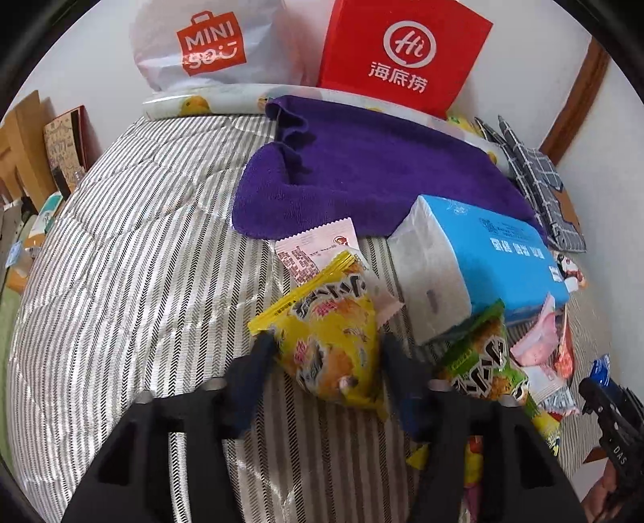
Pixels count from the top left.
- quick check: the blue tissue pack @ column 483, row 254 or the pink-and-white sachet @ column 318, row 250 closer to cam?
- The blue tissue pack.
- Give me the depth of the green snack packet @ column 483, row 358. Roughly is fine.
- 10 cm.
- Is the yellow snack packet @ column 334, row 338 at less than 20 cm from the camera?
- Yes.
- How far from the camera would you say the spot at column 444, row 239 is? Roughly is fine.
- 13 cm.
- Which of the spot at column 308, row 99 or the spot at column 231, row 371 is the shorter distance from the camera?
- The spot at column 231, row 371.
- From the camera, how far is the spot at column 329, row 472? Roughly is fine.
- 10 cm.
